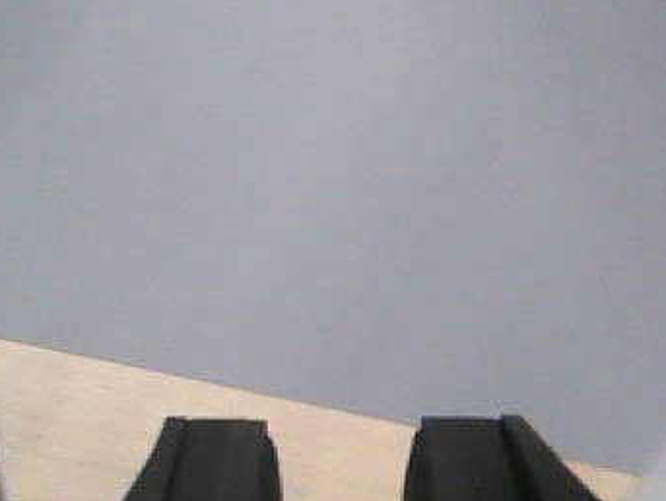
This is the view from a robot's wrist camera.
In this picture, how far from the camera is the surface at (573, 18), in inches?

91.6 inches

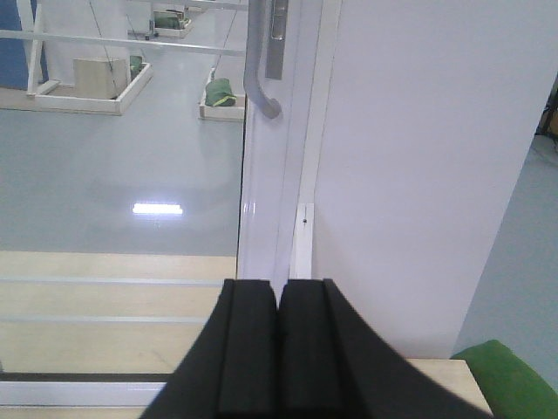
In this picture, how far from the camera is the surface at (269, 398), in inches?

2.9 inches

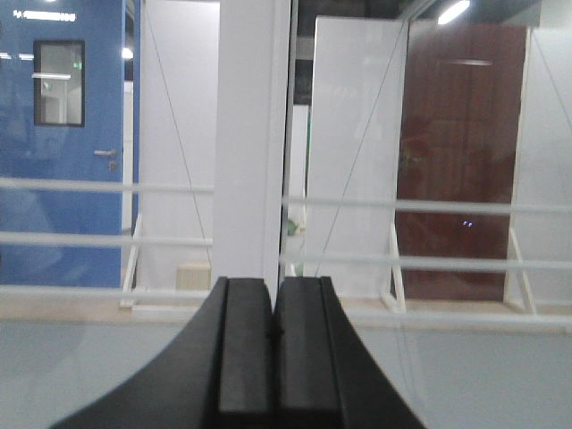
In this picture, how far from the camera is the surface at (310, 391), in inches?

2.9 inches

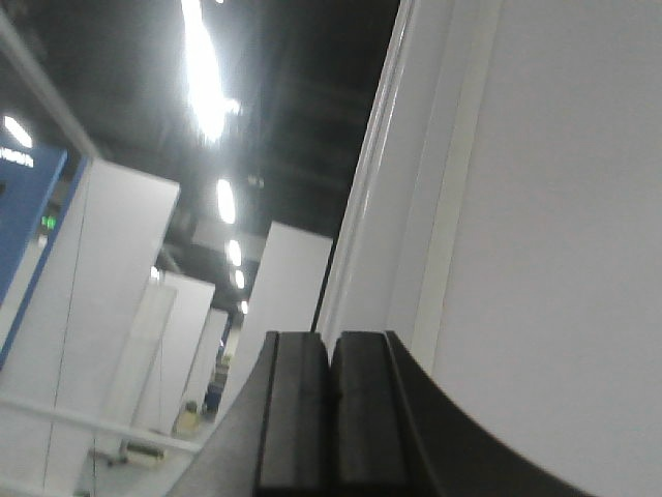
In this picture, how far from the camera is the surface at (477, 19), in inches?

25.0 inches

